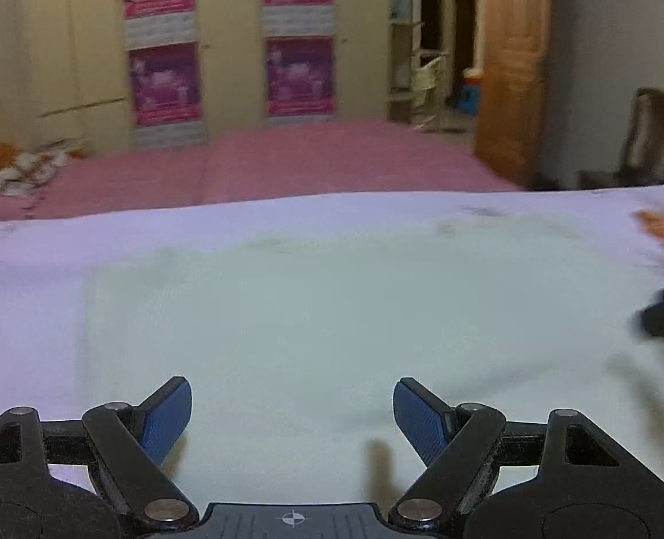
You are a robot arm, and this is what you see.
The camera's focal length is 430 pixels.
Which of these two is further from the camera: the pink bed located at (323, 161), the pale white cloth located at (352, 311)?
[A] the pink bed
[B] the pale white cloth
A
How far off is the surface at (27, 91) from whoever took this picture?
[A] 1.01 m
[B] 0.59 m
[C] 2.96 m
[D] 1.73 m
D
Please determine whether the chair located at (652, 138) is closer to the camera than the open wooden door located at (513, 68).
[A] Yes
[B] No
A
